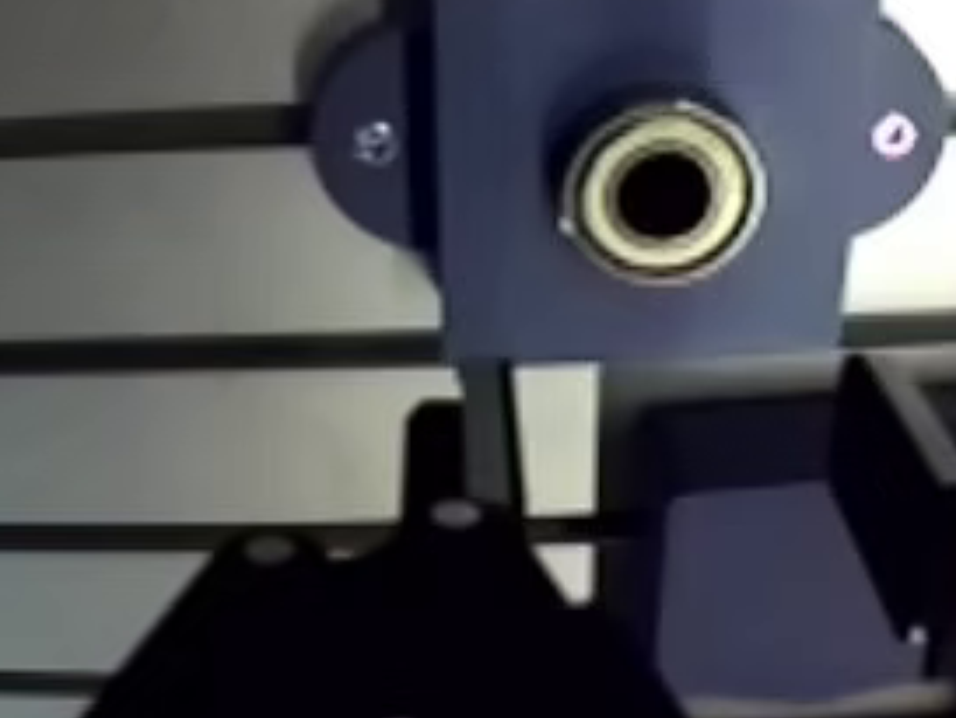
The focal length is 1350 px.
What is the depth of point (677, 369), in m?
0.278
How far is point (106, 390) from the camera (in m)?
0.277
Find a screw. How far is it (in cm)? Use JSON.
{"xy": [376, 138], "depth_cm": 23.9}
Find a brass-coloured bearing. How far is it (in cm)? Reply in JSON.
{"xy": [660, 187], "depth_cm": 22.4}
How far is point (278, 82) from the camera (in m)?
0.244
